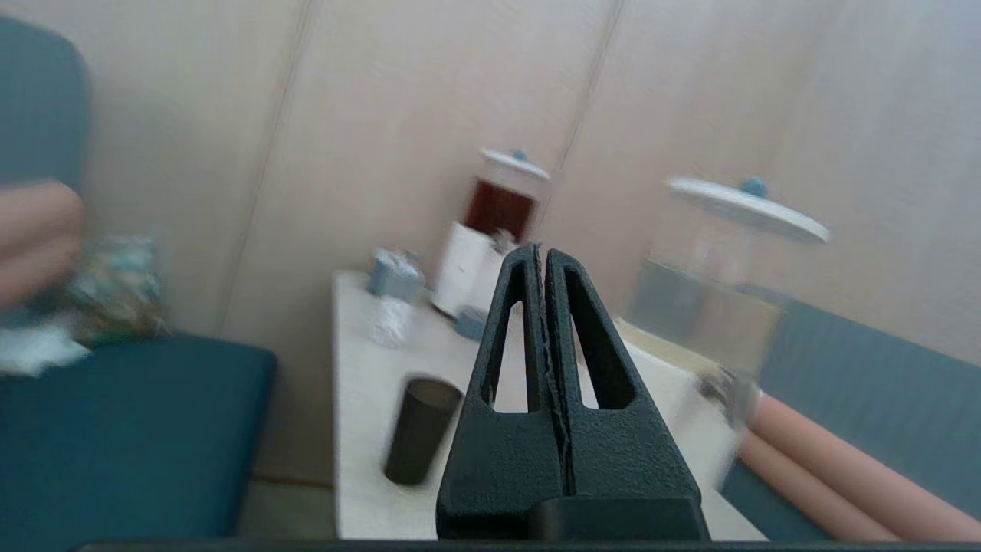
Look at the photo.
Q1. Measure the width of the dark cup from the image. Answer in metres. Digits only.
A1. 0.057

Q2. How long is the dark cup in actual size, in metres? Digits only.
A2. 0.133

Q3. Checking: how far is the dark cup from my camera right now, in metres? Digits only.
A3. 0.629

